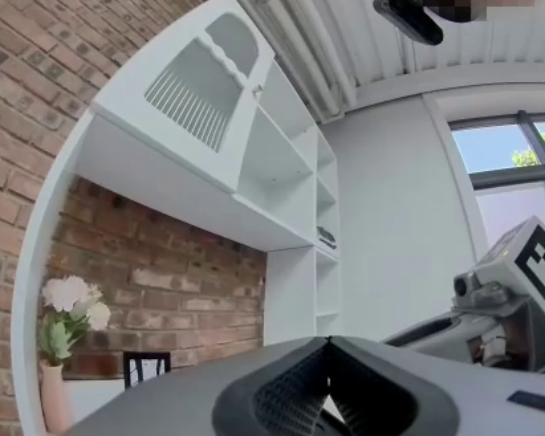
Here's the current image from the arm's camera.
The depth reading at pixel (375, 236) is one thousand one hundred ninety-eight millimetres.
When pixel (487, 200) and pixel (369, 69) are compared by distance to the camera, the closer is pixel (487, 200).
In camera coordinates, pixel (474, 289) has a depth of one hundred seven millimetres.
